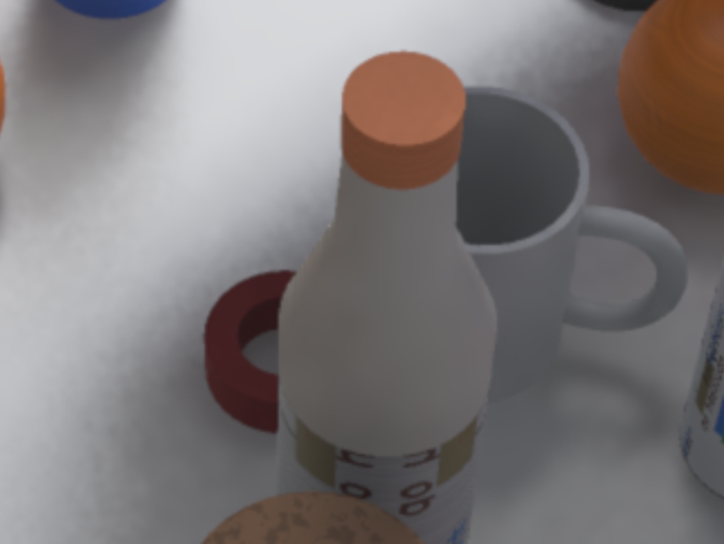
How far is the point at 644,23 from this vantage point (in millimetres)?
845

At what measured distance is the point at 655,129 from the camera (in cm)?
83.4

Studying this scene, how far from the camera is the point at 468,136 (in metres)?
0.802

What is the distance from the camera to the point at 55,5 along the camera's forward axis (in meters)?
0.917

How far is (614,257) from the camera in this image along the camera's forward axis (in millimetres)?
853

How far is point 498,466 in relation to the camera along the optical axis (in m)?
0.799
